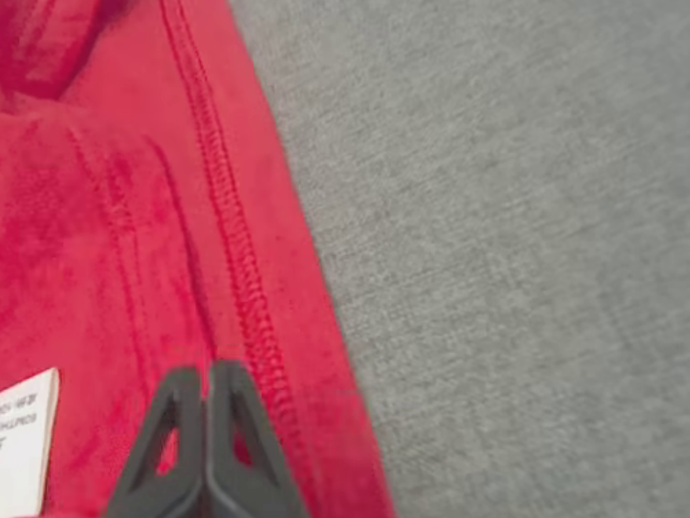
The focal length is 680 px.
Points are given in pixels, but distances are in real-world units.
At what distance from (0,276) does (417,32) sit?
10.8cm

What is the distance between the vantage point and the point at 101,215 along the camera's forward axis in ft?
0.49

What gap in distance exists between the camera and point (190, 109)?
16.2 cm

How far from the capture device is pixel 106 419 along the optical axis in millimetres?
122

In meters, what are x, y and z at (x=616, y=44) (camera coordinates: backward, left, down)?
(-0.135, -0.046, -0.037)

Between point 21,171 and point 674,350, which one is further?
point 21,171

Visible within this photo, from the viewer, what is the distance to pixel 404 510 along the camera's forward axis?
10.8 cm

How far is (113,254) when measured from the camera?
144mm

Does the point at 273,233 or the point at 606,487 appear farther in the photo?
the point at 273,233

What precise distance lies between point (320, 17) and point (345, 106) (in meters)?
0.03

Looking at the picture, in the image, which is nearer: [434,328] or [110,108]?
[434,328]

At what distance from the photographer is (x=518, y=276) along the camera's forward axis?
120 mm

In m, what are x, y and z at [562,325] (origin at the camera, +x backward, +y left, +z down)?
(-0.114, -0.033, 0.011)

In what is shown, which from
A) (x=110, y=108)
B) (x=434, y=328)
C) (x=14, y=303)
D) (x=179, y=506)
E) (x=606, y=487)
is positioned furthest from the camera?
(x=110, y=108)

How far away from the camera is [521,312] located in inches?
4.60

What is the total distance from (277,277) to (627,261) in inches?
2.27

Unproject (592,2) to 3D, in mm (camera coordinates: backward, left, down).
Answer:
(-142, -44, -47)

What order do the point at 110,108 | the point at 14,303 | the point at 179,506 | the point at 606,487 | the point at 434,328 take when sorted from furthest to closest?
the point at 110,108 > the point at 14,303 > the point at 434,328 > the point at 606,487 > the point at 179,506

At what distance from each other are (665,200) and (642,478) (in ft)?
0.14

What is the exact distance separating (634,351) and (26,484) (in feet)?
0.34

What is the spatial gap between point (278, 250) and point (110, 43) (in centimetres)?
9.8

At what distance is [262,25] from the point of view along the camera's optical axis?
0.594ft

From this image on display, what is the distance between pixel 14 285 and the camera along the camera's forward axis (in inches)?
5.72
